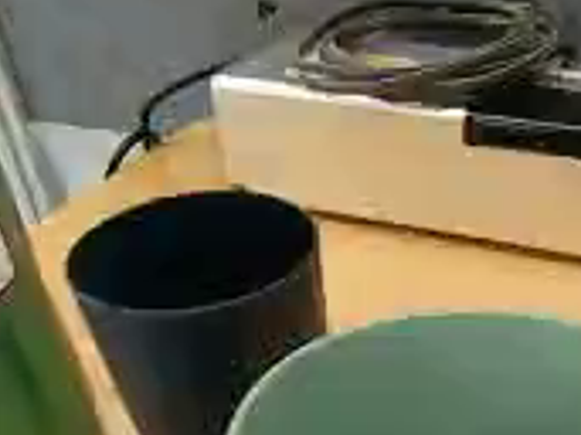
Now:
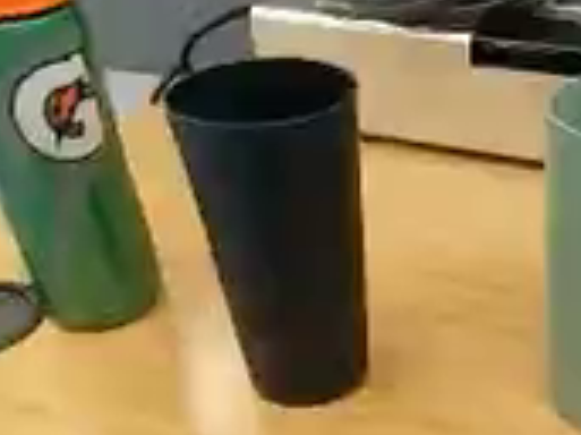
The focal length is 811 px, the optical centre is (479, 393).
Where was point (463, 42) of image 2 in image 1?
[456, 119]
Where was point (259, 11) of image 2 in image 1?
[224, 80]
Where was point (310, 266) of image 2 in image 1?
out of view
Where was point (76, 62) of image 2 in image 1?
out of view
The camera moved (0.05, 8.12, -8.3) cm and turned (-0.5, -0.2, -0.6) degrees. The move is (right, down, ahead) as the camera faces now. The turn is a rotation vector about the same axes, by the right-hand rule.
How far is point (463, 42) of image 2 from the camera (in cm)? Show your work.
Match in image 1: (456, 119)
Lens distortion: small
Corrected for the turn = (456, 119) rotated by (0.5, 0.2, 0.6) degrees = (462, 111)
Shift in y = 111 - 42 = 69 px
Pixels from centre = 111 - 393 = -282 px
Depth = (focal length * move down - pixels from centre * move ahead) / shift = (811 * 8.12 - (-282) * (-8.3)) / 69 = (6585.32 - 2340.6) / 69 = 4244.72 / 69 = 61.5 cm
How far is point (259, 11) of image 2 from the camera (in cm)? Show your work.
Match in image 1: (224, 80)
Lens distortion: small
Corrected for the turn = (224, 80) rotated by (0.5, 0.2, 0.6) degrees = (230, 70)
Shift in y = 70 - 11 = 59 px
Pixels from centre = 70 - 393 = -323 px
Depth = (focal length * move down - pixels from centre * move ahead) / shift = (811 * 8.12 - (-323) * (-8.3)) / 59 = (6585.32 - 2680.9) / 59 = 3904.42 / 59 = 66.2 cm
